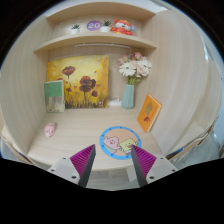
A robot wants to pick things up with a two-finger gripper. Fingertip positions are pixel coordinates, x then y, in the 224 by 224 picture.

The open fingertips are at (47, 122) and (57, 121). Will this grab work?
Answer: No

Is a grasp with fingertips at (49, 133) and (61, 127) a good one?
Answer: No

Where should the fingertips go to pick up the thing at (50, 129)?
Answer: [[44, 132], [56, 127]]

